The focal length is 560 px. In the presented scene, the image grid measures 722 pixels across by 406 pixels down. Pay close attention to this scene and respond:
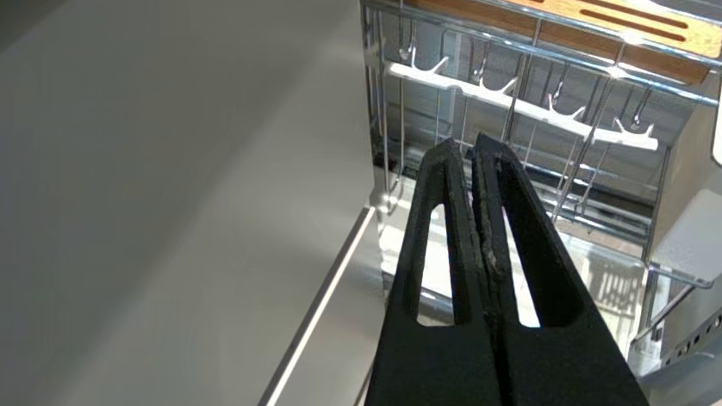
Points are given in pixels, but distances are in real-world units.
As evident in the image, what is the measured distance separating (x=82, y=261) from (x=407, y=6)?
37.9 centimetres

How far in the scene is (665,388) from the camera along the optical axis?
2.176 feet

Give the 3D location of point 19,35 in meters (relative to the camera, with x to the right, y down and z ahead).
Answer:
(-0.089, -0.044, 0.154)

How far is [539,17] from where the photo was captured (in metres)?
0.447

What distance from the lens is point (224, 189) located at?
27.9cm

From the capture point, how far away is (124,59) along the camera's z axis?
190 millimetres

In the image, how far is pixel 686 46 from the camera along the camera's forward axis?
41.2 cm

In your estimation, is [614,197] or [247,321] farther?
[614,197]

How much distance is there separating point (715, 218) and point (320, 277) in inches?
12.19

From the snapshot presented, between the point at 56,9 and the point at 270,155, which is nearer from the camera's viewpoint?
the point at 56,9

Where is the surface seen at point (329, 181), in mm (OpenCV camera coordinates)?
(-23, -15, 410)

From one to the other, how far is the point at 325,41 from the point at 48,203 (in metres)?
0.183

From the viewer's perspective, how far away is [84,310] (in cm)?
21.8

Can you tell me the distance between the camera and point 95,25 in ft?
0.573

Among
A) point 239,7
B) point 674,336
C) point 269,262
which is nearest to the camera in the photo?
point 239,7

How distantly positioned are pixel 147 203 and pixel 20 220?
56 mm

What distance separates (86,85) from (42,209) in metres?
0.040

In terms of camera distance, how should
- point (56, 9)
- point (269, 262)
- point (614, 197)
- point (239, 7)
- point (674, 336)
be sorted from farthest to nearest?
point (614, 197), point (674, 336), point (269, 262), point (239, 7), point (56, 9)

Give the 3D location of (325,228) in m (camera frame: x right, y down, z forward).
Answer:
(-0.027, 0.019, 0.436)

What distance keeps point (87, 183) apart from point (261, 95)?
0.339ft

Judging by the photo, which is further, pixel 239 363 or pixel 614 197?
pixel 614 197

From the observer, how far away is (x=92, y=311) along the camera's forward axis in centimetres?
22.3

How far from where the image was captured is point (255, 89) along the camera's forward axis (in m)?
0.271
